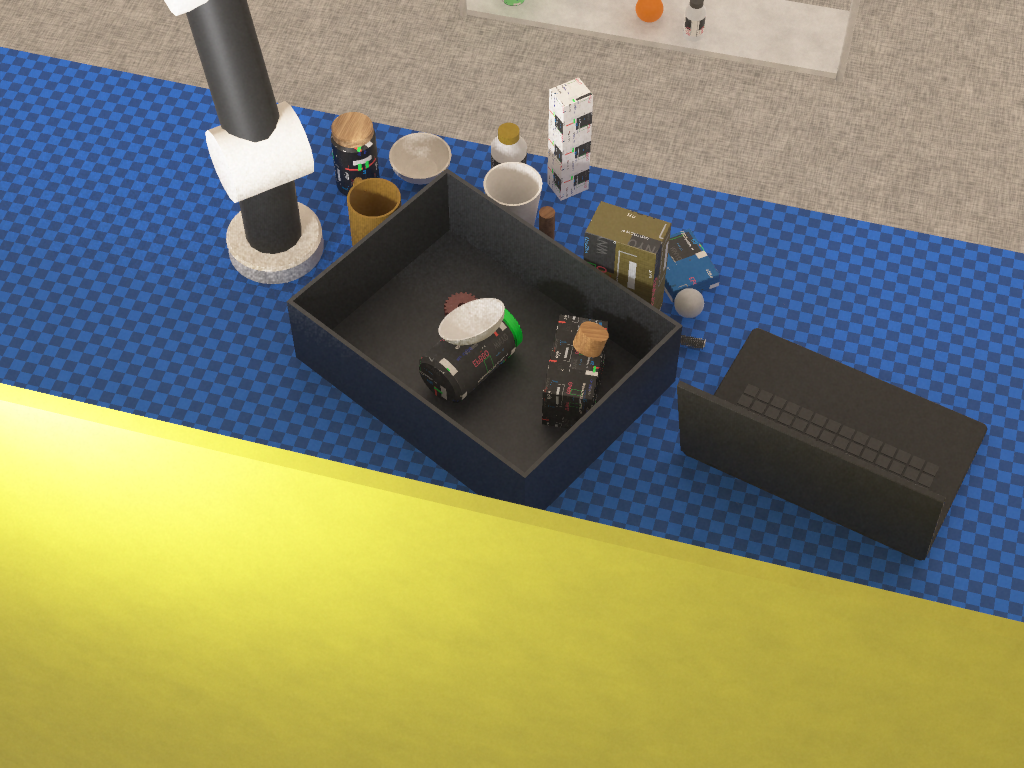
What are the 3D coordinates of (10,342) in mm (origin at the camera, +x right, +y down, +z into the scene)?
(-666, -55, 2340)

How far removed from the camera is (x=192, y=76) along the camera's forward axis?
12.638ft

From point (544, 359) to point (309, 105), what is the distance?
165.8 cm

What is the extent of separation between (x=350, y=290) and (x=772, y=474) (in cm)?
60.8

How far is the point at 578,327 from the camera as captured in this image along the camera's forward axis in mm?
2259

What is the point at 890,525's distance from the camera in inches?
82.41

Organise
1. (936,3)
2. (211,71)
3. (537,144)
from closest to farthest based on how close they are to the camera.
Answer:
(211,71)
(537,144)
(936,3)

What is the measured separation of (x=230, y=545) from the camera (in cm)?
199.5

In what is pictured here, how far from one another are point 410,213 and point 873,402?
65.4cm

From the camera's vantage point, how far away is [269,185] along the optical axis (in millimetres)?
2258

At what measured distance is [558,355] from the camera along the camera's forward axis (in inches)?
87.92

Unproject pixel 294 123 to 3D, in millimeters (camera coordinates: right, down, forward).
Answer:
(-276, -331, 2240)

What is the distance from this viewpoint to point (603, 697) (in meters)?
2.050

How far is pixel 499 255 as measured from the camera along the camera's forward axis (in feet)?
7.871

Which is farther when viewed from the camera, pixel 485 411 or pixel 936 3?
pixel 936 3

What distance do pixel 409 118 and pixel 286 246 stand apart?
4.770 ft

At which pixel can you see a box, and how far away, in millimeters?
[570, 376], 2214 millimeters

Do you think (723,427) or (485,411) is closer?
(723,427)
